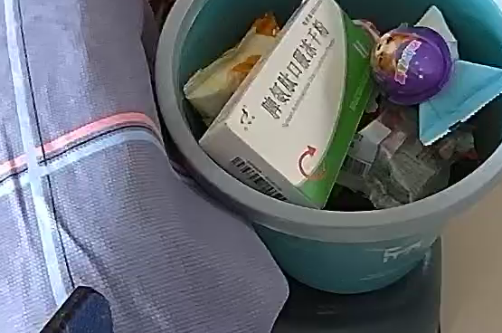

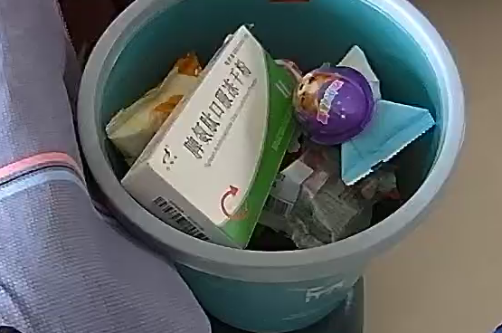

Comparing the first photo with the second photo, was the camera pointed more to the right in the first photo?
no

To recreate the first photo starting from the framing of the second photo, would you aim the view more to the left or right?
left

